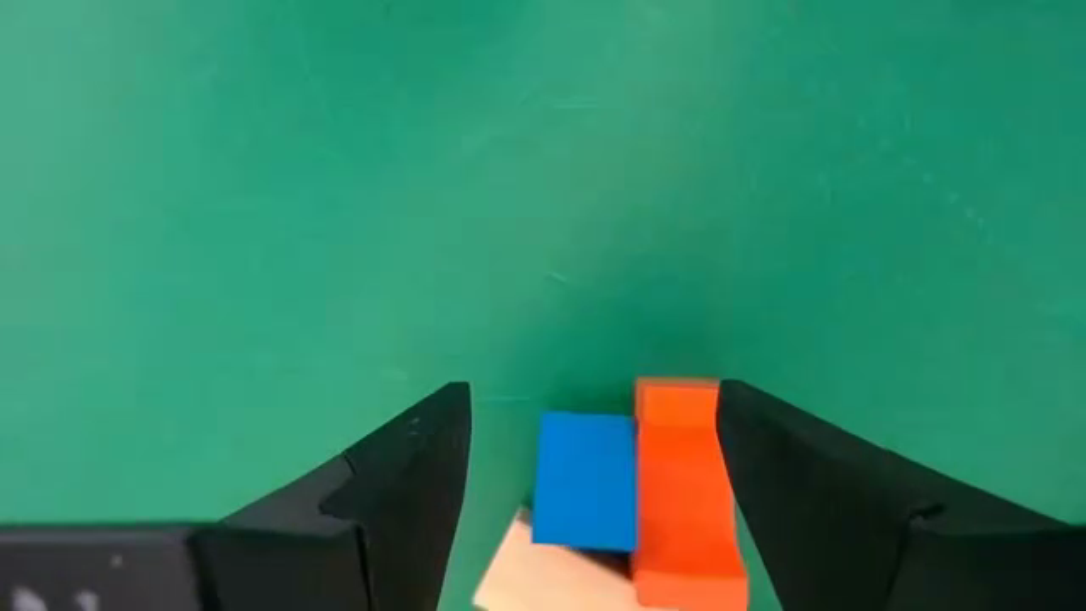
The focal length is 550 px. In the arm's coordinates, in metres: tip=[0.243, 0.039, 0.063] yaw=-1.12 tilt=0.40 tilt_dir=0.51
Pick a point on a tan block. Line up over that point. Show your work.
Tan block: at (543, 576)
Spot straight below the gripper: (585, 380)
Error right in the picture ≈ -0.013 m
Error up in the picture ≈ -0.057 m
Picture right, in the arm's axes = (cos(yaw), sin(yaw)) = (cos(-1.12), sin(-1.12)) = (0.436, -0.900)
Picture up, in the arm's axes = (-sin(yaw), cos(yaw)) = (0.900, 0.436)
Move = error right · picture right + error up · picture up = -0.013 · (0.436, -0.900) + (-0.057) · (0.900, 0.436) = (-0.057, -0.013) m
New position = tip + move = (0.243, 0.039) + (-0.057, -0.013) = (0.186, 0.026) m
Distance to move = √((-0.057)² + (-0.013)²) = 0.058 m
Already lined up (within 0.02 m)? 0.058 ≥ 0.02, so no
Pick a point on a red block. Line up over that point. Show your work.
Red block: at (689, 493)
Spot straight below the gripper: (585, 380)
Error right in the picture ≈ 0.030 m
Error up in the picture ≈ -0.032 m
Picture right, in the arm's axes = (cos(yaw), sin(yaw)) = (cos(-1.12), sin(-1.12)) = (0.436, -0.900)
Picture up, in the arm's axes = (-sin(yaw), cos(yaw)) = (0.900, 0.436)
Move = error right · picture right + error up · picture up = 0.030 · (0.436, -0.900) + (-0.032) · (0.900, 0.436) = (-0.016, -0.041) m
New position = tip + move = (0.243, 0.039) + (-0.016, -0.041) = (0.227, -0.002) m
Distance to move = √((-0.016)² + (-0.041)²) = 0.044 m
Already lined up (within 0.02 m)? 0.044 ≥ 0.02, so no
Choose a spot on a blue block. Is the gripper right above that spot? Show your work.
Blue block: at (584, 481)
Spot straight below the gripper: (585, 380)
Error right in the picture ≈ -0.001 m
Error up in the picture ≈ -0.027 m
Picture right, in the arm's axes = (cos(yaw), sin(yaw)) = (cos(-1.12), sin(-1.12)) = (0.436, -0.900)
Picture up, in the arm's axes = (-sin(yaw), cos(yaw)) = (0.900, 0.436)
Move = error right · picture right + error up · picture up = -0.001 · (0.436, -0.900) + (-0.027) · (0.900, 0.436) = (-0.025, -0.011) m
New position = tip + move = (0.243, 0.039) + (-0.025, -0.011) = (0.218, 0.028) m
Distance to move = √((-0.025)² + (-0.011)²) = 0.027 m
Lined up (within 0.02 m)? 0.027 ≥ 0.02, so no
